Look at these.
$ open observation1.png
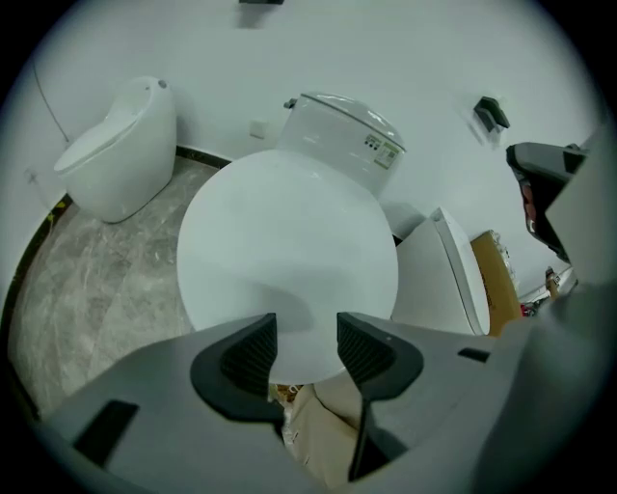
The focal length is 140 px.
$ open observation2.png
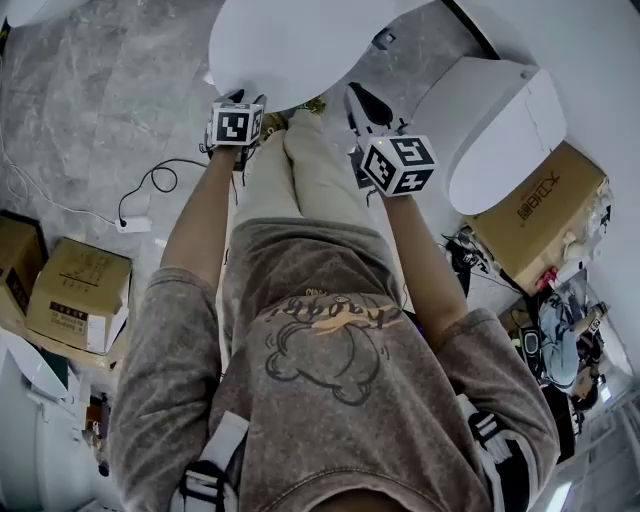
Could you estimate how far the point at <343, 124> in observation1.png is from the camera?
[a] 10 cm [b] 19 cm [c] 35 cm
[c]
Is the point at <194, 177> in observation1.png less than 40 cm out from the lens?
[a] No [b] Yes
[a]
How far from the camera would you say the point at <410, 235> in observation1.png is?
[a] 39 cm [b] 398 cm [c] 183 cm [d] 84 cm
[d]
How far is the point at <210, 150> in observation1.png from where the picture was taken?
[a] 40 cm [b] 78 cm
[b]
